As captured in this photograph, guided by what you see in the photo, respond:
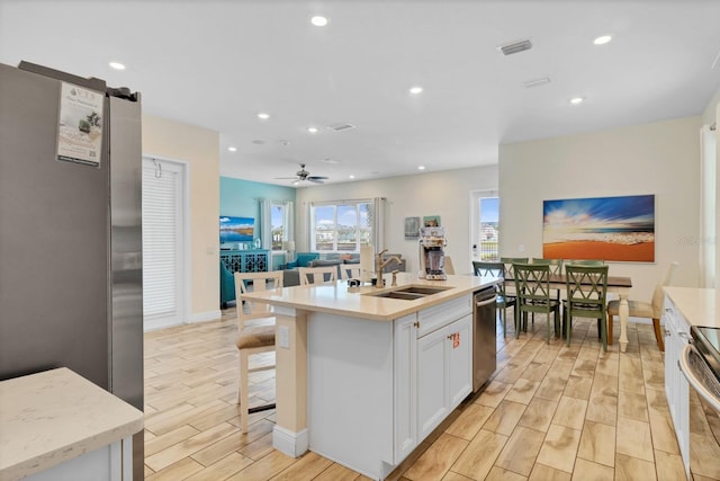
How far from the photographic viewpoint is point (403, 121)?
490 centimetres

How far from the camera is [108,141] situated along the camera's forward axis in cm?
100

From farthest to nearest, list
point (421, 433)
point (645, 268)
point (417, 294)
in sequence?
point (645, 268)
point (417, 294)
point (421, 433)

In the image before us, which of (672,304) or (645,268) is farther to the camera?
(645,268)

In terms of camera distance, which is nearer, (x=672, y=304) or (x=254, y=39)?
(x=672, y=304)

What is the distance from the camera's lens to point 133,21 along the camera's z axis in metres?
2.63

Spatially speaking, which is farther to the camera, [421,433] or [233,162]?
[233,162]

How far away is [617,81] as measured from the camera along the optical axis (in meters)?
3.67

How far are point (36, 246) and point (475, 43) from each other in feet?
10.1

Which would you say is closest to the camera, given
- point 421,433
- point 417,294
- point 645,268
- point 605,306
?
point 421,433

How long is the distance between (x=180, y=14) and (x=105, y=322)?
95.2 inches

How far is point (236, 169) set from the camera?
27.3ft

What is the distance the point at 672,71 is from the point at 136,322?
15.3ft

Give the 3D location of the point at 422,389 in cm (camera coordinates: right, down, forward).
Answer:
(35, 84, 209)

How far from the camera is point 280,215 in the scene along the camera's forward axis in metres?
11.0

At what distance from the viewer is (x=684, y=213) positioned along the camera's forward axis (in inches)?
194

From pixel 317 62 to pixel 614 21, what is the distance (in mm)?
2270

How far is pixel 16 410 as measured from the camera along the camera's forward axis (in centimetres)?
71

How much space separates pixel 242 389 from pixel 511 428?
1775 mm

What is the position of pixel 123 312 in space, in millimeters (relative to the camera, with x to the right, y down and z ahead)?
(-656, 199, 1026)

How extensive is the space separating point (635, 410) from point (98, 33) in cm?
482

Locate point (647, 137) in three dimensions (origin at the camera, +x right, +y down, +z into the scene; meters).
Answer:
(3.95, -1.41, 5.09)

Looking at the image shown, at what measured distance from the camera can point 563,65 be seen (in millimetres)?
3316
